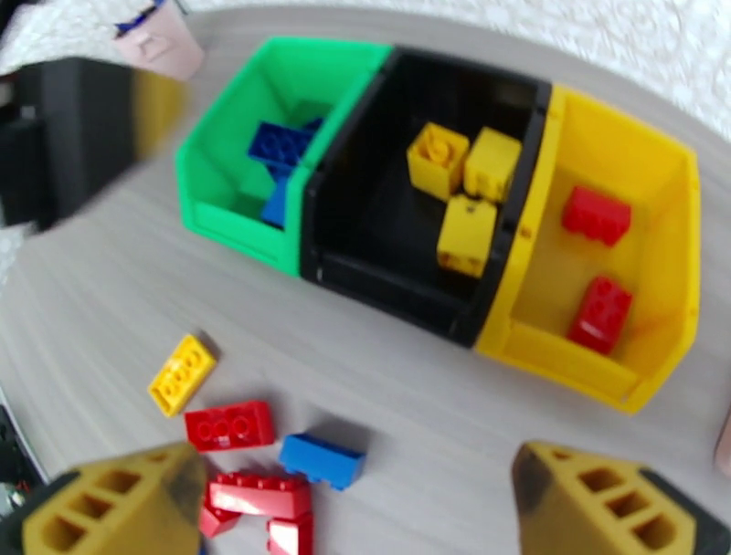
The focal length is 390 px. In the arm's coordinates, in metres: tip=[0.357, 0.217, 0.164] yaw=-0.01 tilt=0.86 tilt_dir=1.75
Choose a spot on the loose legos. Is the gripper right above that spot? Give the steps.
Loose legos: pixel (228, 424)
Spot straight below the gripper: (418, 438)
Offset right in the image ≈ -0.128 m
Offset up in the image ≈ 0.007 m
Image right, in the arm's axes = (cos(yaw), sin(yaw)) = (cos(-0.01), sin(-0.01)) = (1.000, -0.010)
Image up, in the arm's axes = (-sin(yaw), cos(yaw)) = (0.010, 1.000)
Move = offset right × image right + offset up × image up = -0.128 × (1.000, -0.010) + 0.007 × (0.010, 1.000) = (-0.128, 0.008) m
New position = tip + move = (0.357, 0.217) + (-0.128, 0.008) = (0.229, 0.225) m
Length of the move = √((-0.128)² + 0.008²) = 0.128 m
Lined up (within 0.02 m)? 0.128 ≥ 0.02, so no
